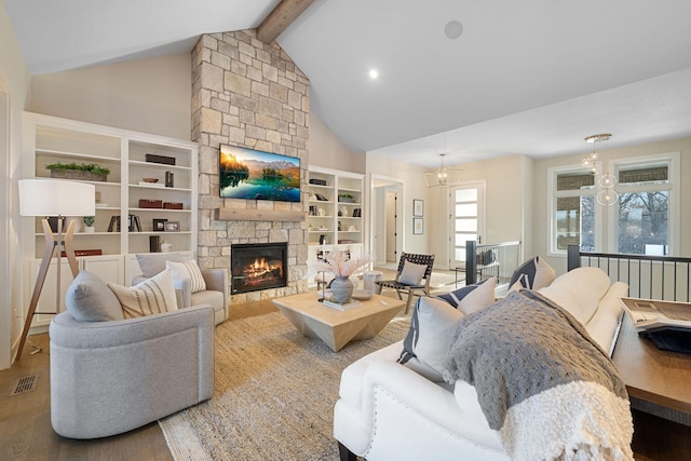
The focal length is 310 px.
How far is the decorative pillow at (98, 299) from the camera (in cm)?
162.0
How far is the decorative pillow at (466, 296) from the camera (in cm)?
150.4
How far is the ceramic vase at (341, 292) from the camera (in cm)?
282.8
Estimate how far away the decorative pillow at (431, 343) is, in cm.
121.7
